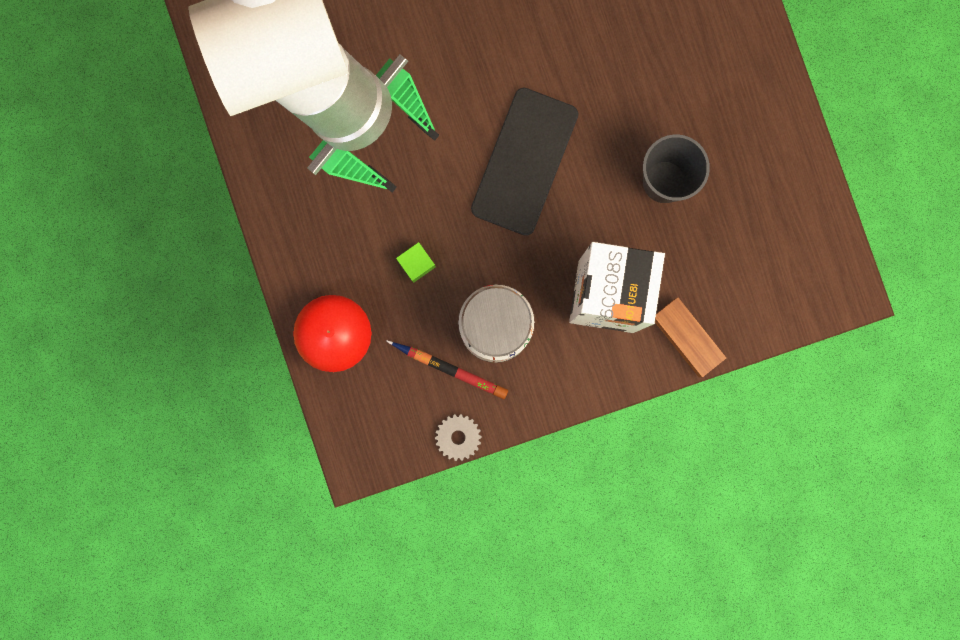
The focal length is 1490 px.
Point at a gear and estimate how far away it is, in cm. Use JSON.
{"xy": [448, 442], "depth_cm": 162.9}
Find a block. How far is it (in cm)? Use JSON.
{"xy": [689, 338], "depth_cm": 161.8}
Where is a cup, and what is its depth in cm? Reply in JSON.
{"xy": [675, 169], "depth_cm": 165.1}
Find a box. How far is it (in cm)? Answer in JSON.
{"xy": [617, 288], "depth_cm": 144.5}
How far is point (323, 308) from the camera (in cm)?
157.7
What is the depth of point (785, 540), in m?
2.261
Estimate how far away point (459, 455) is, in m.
1.628
